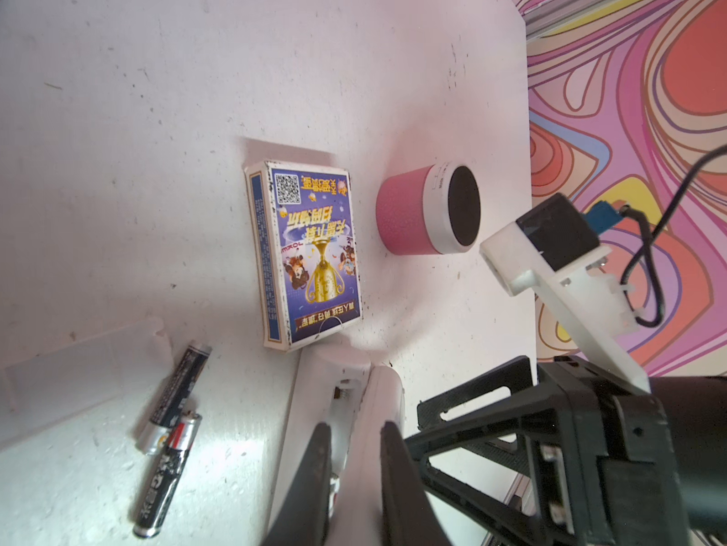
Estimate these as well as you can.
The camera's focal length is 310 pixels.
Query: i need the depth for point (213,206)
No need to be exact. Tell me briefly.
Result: Relative to the camera, point (213,206) sits at a depth of 14 centimetres.
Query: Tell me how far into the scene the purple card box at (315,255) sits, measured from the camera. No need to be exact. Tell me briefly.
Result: The camera is separated from the purple card box at (315,255) by 17 centimetres.
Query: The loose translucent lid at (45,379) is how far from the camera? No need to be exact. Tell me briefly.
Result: From the viewpoint of this photo, the loose translucent lid at (45,379) is 10 centimetres away.
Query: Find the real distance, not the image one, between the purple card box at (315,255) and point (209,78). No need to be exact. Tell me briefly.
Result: Going straight from the purple card box at (315,255) to point (209,78) covers 9 centimetres.
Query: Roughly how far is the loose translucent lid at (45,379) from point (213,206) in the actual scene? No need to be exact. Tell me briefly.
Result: Going straight from the loose translucent lid at (45,379) to point (213,206) covers 8 centimetres.
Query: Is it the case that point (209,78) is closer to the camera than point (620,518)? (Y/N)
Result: N.
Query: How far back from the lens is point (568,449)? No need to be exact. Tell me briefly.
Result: The distance between the lens and point (568,449) is 12 centimetres.
